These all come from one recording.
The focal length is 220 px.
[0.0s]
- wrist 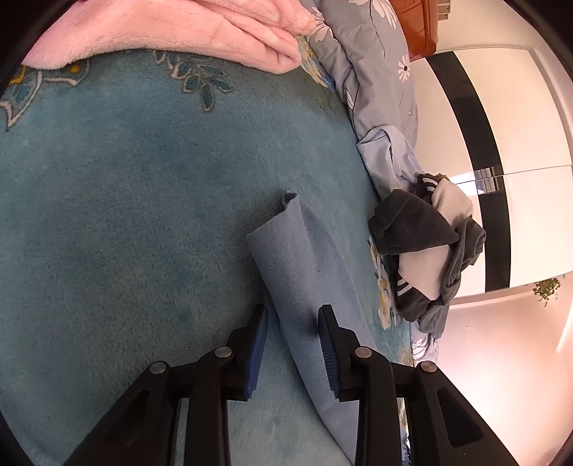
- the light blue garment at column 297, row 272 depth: 12.7 cm
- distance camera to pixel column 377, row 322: 30.3 cm
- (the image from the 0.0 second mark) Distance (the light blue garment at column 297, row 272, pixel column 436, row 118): 175.3 cm
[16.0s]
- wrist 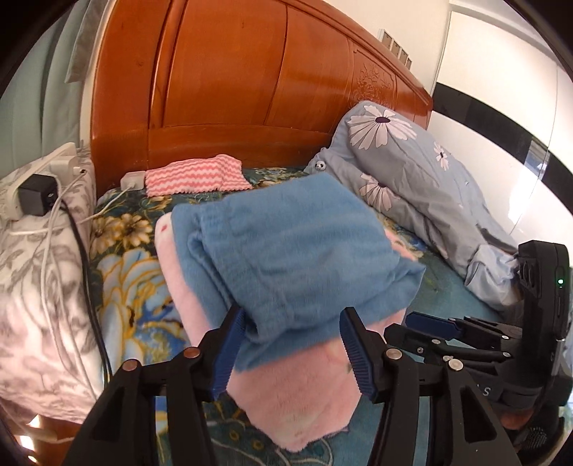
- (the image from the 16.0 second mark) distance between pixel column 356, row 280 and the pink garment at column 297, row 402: 9.9 cm
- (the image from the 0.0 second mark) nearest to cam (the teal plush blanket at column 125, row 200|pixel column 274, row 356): the teal plush blanket at column 125, row 200
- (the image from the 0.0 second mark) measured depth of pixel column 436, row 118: 111.4 cm
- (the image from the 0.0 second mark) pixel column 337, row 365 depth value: 7.6 cm
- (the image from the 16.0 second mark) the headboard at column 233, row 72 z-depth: 33.3 cm
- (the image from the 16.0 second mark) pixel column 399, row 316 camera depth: 19.8 cm
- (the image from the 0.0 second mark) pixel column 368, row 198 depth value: 36.2 cm
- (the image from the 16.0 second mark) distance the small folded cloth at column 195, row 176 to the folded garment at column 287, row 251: 30.8 cm
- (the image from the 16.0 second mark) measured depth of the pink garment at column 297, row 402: 11.3 cm
